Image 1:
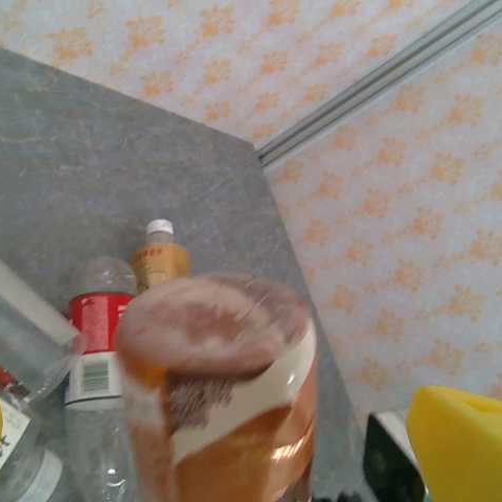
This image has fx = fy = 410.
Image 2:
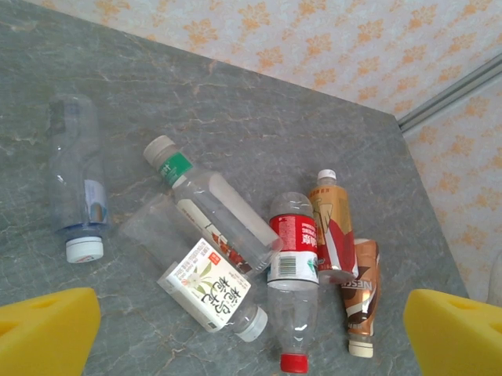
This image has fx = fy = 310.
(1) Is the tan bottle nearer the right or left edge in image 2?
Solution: Right
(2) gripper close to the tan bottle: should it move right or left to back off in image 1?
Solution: Right
